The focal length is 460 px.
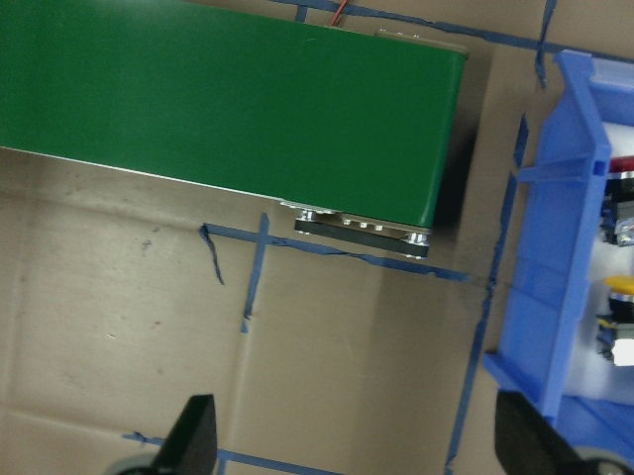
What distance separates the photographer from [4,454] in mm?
511

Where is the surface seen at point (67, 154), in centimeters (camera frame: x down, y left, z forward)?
(-7.3, 22.2, 40.6)

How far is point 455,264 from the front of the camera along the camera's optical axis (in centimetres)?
47.1

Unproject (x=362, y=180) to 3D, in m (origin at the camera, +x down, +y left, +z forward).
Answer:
(-0.049, -0.037, 0.397)

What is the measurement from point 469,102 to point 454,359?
26.2 cm

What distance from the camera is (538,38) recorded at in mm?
448

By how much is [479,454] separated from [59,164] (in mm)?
537

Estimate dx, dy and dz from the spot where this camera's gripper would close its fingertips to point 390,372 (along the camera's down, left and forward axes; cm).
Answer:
(8.4, -6.4, 32.4)

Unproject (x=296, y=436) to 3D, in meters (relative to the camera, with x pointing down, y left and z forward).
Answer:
(0.214, 0.024, 0.495)

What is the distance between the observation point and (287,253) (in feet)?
1.57

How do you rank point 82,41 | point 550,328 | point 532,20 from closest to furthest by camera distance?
1. point 550,328
2. point 82,41
3. point 532,20

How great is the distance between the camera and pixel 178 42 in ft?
1.29

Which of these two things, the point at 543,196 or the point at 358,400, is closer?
the point at 543,196

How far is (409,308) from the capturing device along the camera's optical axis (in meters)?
0.48

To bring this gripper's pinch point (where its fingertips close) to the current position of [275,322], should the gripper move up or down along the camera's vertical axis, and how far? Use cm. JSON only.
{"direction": "down", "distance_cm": 3.1}

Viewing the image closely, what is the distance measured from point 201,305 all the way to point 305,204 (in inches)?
6.84

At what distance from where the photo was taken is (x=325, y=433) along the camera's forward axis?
49.3 centimetres

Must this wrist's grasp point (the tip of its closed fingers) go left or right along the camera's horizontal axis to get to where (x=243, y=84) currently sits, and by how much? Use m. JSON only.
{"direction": "left", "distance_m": 0.077}

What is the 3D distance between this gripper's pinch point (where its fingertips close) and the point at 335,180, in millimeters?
261

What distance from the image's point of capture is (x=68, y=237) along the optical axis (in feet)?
1.59

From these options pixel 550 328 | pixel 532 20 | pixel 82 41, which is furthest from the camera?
pixel 532 20

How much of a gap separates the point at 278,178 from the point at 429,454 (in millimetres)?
334

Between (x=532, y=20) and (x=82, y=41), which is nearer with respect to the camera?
(x=82, y=41)

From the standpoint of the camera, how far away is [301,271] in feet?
1.57

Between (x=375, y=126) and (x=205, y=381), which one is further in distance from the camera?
(x=205, y=381)

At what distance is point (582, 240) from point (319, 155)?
21.3cm

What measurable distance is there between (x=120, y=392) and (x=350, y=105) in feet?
1.26
